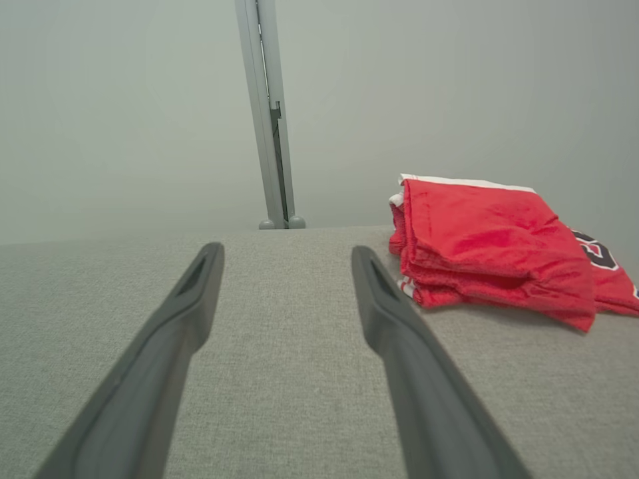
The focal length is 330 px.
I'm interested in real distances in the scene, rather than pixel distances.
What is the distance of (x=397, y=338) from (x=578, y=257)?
0.273 metres

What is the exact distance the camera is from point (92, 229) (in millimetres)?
805

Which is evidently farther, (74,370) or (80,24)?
(80,24)

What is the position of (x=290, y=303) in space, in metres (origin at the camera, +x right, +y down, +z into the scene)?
(-0.027, 0.060, 0.305)

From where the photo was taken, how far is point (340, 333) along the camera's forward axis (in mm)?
270

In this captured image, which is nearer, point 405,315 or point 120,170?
point 405,315

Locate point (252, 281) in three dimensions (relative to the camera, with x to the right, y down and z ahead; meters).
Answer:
(-0.071, 0.044, 0.341)

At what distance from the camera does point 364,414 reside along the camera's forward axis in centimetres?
21.1

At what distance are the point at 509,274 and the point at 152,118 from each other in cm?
70.4

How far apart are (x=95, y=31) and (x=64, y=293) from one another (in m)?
0.551

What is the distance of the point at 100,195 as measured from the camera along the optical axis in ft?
2.482

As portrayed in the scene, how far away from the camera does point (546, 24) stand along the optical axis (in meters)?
0.577

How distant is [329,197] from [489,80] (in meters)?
0.376

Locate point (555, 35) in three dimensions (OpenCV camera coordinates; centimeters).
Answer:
(41.4, -35.9, 58.4)

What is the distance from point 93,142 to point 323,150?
524mm

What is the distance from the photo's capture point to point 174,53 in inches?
23.76

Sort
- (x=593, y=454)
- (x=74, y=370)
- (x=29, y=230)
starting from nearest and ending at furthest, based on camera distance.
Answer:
(x=593, y=454) < (x=74, y=370) < (x=29, y=230)

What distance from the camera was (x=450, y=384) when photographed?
6.8cm

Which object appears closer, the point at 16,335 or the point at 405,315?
the point at 405,315

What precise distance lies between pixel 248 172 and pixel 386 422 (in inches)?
23.84

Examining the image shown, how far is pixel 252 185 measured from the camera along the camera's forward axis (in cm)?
72.7

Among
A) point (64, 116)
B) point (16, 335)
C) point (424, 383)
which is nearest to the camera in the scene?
point (424, 383)

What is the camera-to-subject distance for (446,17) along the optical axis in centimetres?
57.7
